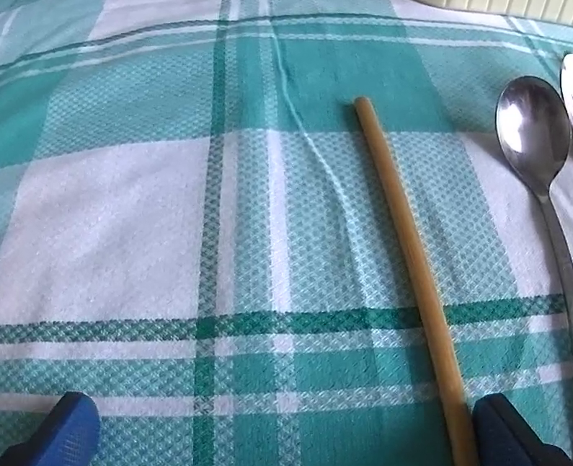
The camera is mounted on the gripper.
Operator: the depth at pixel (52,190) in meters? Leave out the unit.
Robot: 0.152
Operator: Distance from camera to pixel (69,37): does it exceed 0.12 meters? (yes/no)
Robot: yes
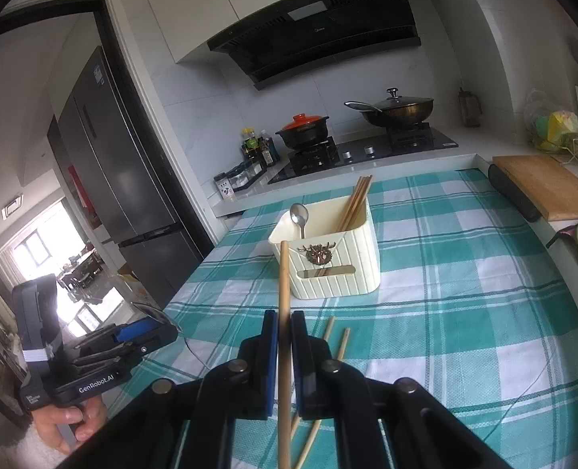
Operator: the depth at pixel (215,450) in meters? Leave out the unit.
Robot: 0.040
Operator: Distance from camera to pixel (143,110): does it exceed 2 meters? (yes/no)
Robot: no
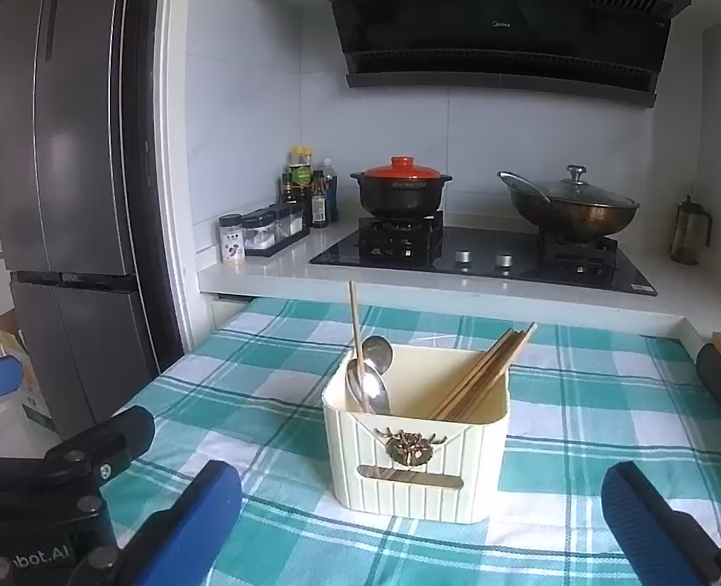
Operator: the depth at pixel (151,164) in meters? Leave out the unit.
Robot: 0.837
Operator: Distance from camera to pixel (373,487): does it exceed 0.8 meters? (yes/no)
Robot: no
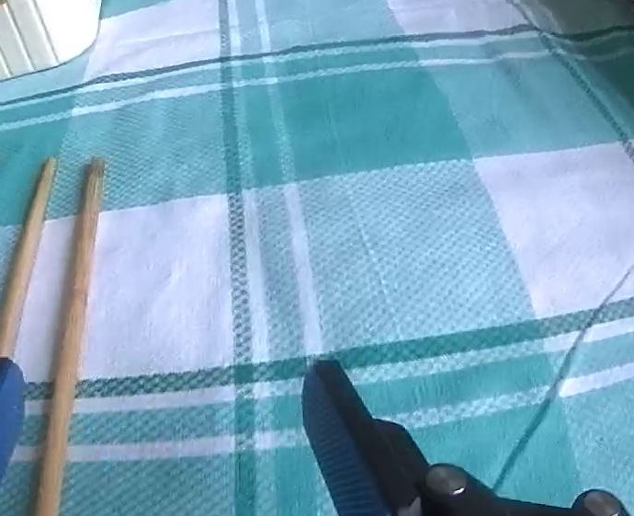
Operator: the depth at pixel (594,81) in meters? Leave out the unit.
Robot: 0.258
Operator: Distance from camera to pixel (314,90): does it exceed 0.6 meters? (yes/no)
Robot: no
